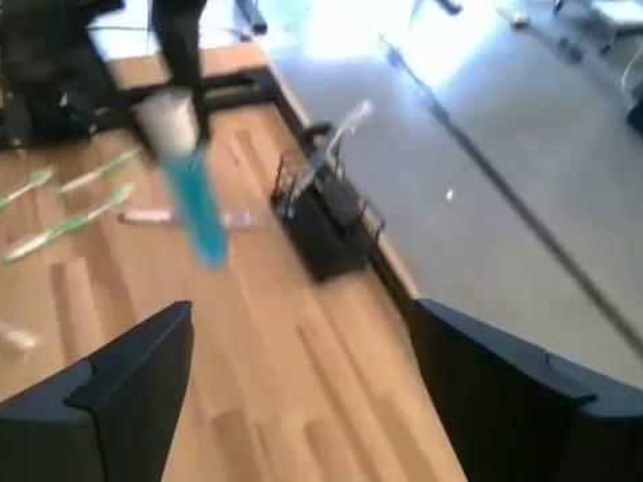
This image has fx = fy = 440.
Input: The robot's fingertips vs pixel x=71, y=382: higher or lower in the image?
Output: higher
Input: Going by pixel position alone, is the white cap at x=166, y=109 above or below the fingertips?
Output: above
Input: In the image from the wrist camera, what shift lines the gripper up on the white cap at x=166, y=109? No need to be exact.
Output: left by 6 centimeters; up by 4 centimeters
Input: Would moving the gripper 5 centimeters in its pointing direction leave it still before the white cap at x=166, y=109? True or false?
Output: true
